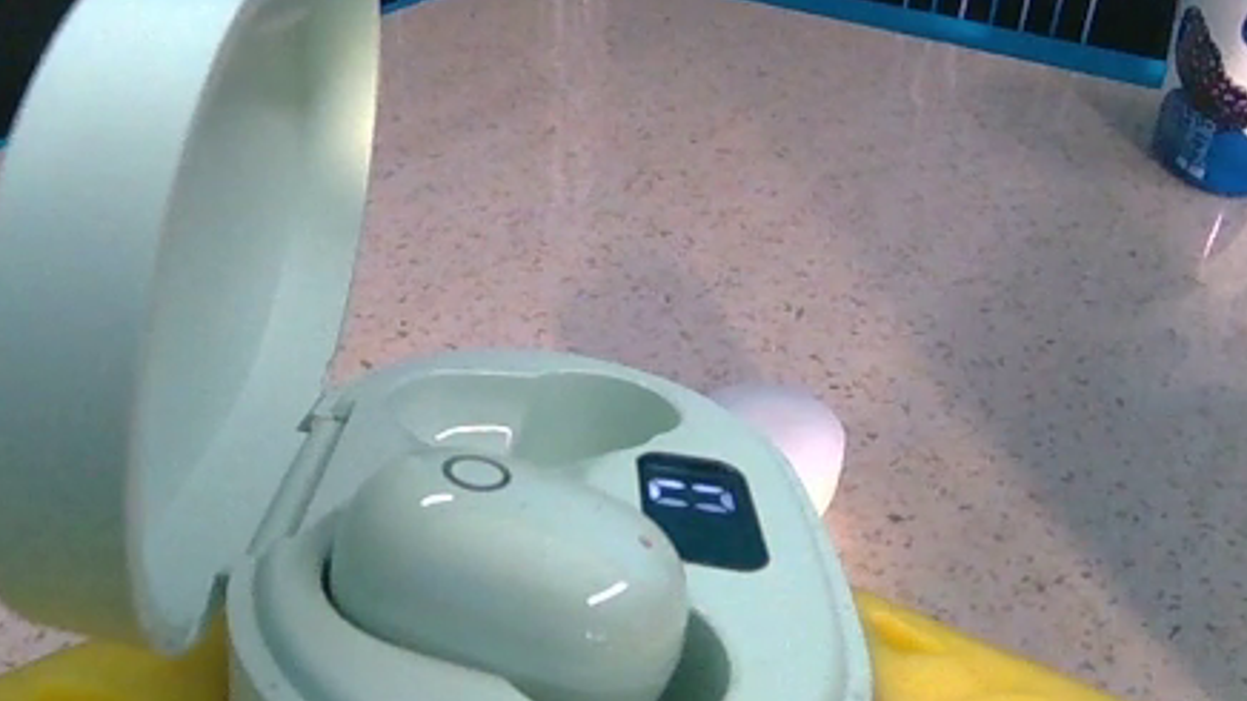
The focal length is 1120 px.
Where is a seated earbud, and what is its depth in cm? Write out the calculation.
Position in the image: (496, 565)
Edge pixels: (350, 505), (682, 645)
Apparent span = sqrt((682 - 350)^2 + (645 - 505)^2) = 360 px
Physical span: about 2.0 cm
Distance = focal length * physical span / apparent span = 1120 * 2.0 / 360 = 6.2 cm
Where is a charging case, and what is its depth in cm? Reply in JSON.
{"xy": [167, 450], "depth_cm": 7.0}
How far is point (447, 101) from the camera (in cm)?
55.2
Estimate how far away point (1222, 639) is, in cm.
26.2
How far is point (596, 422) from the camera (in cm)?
9.7
